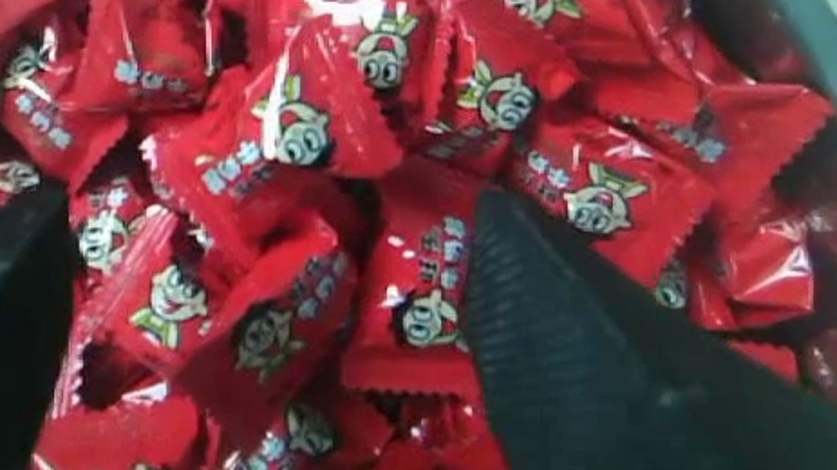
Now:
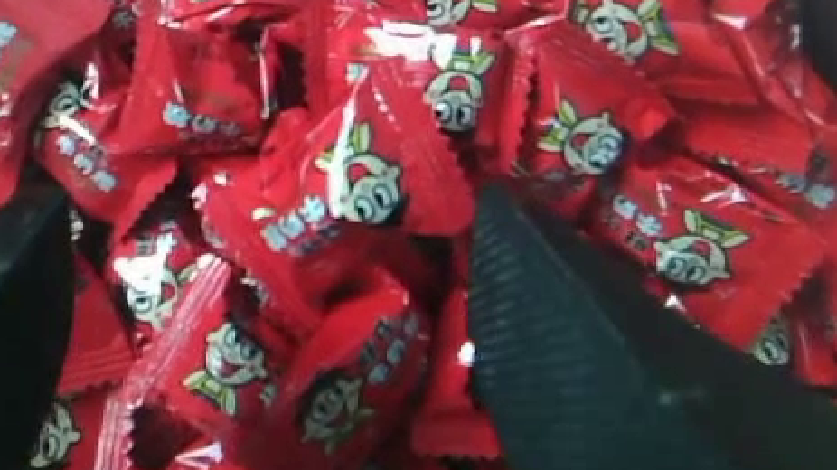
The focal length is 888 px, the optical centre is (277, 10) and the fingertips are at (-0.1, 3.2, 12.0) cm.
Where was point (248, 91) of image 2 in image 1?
[194, 51]
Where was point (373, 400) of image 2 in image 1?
[303, 333]
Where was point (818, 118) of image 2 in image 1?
[707, 78]
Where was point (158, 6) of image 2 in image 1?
out of view
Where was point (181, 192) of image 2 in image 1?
[131, 145]
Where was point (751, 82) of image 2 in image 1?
[644, 43]
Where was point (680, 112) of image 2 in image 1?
[585, 74]
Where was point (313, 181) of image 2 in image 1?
[249, 128]
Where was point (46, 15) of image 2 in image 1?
out of view
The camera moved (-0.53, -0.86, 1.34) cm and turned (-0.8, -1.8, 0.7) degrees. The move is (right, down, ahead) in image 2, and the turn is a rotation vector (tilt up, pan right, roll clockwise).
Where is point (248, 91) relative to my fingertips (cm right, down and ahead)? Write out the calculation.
In image 1: (194, 51)
Lens distortion: small
With the camera's turn undone = (194, 51) rotated by (0.8, 1.8, -0.7) degrees = (223, 39)
Shift in y = 39 - 91 = -52 px
Pixels from centre = 39 - 10 = 29 px
Depth = (focal length · move down - pixels from centre · move ahead) / shift = (888 · (-0.86) - 29 · 1.34) / (-52) = (-763.68 - 38.86) / (-52) = -802.54 / (-52) = 15.4 cm
Right of the camera = (x - centre x) · depth / focal length = (248 - 277) · 15.4 / 888 = -0.5 cm
Down from the camera = (y - centre y) · depth / focal length = (91 - 10) · 15.4 / 888 = 1.4 cm
From the fingertips = (right, down, depth) - fingertips = (-0.5, 1.4, 15.4) - (-0.1, 3.2, 12.0) = (-0.4, -1.8, 3.4) cm
Between the fingers? no
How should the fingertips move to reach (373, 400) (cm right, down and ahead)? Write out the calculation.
In image 1: (303, 333)
Lens distortion: small
With the camera's turn undone = (303, 333) rotated by (0.8, 1.8, -0.7) degrees = (335, 319)
Shift in y = 319 - 400 = -81 px
Pixels from centre = 319 - 10 = 309 px
Depth = (focal length · move down - pixels from centre · move ahead) / shift = (888 · (-0.86) - 309 · 1.34) / (-81) = (-763.68 - 414.06) / (-81) = -1177.74 / (-81) = 14.5 cm
Right of the camera = (x - centre x) · depth / focal length = (373 - 277) · 14.5 / 888 = 1.6 cm
Down from the camera = (y - centre y) · depth / focal length = (400 - 10) · 14.5 / 888 = 6.4 cm
From the fingertips = (right, down, depth) - fingertips = (1.6, 6.4, 14.5) - (-0.1, 3.2, 12.0) = (1.7, 3.2, 2.5) cm
Between the fingers? no
